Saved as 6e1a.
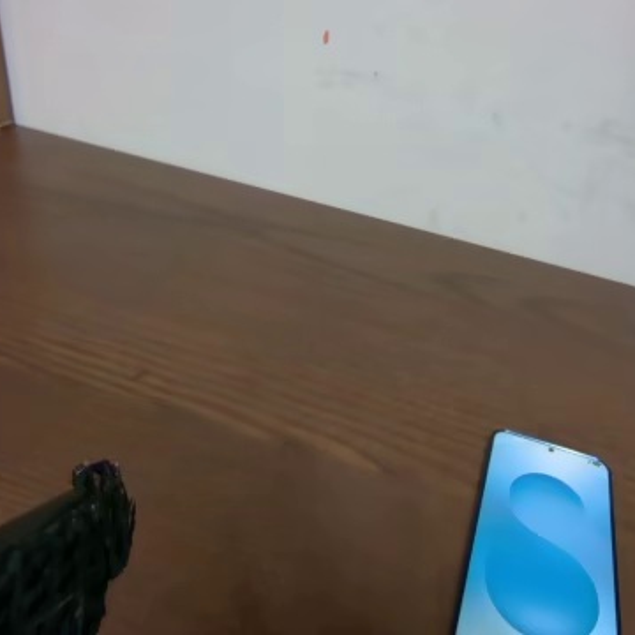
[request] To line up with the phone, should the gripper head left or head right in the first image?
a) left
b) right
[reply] b
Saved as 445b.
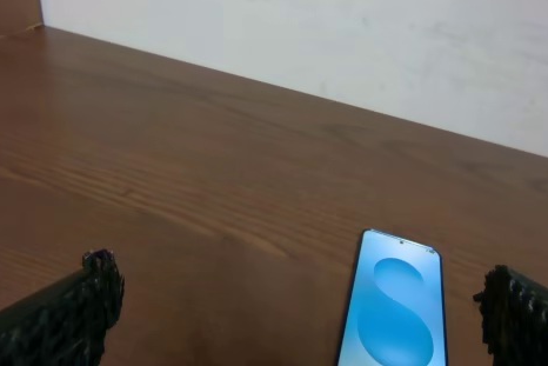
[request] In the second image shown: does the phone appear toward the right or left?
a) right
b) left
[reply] a
